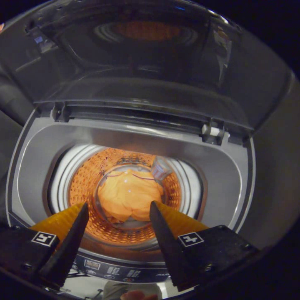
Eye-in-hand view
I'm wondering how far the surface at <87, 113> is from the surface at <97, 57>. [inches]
Roughly 4.1 inches.
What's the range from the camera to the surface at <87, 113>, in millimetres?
The camera is 180 millimetres from the surface at <87, 113>.
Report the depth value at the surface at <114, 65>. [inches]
I'd say 4.5 inches.
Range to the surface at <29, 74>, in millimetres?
It's roughly 98 millimetres from the lens.
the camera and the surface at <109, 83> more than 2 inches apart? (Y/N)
Y
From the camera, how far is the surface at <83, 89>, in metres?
Roughly 0.141 metres from the viewpoint.
